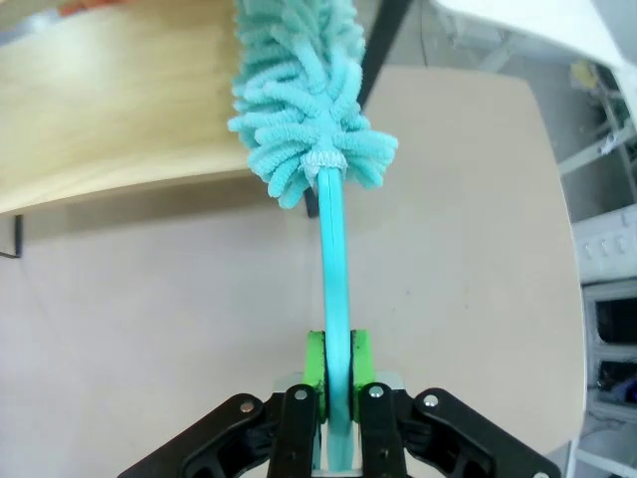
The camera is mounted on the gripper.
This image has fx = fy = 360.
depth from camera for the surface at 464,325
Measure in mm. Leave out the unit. 415
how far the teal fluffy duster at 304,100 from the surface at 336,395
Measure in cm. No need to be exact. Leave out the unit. 11
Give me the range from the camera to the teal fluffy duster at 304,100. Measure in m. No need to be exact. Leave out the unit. 0.13
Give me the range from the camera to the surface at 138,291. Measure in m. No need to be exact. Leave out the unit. 0.37
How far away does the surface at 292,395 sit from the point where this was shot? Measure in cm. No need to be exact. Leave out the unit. 10
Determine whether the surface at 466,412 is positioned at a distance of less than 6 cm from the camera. No.
